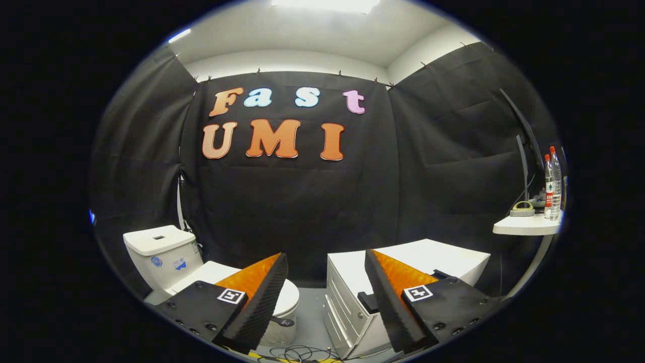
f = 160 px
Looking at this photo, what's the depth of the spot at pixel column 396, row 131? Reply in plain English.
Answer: Roughly 123.5 cm from the viewpoint.
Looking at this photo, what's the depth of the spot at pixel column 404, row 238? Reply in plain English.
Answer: Roughly 118.5 cm from the viewpoint.
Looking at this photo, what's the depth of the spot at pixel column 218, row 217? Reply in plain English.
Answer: Roughly 104.9 cm from the viewpoint.
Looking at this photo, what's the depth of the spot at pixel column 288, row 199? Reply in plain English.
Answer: Roughly 109.5 cm from the viewpoint.
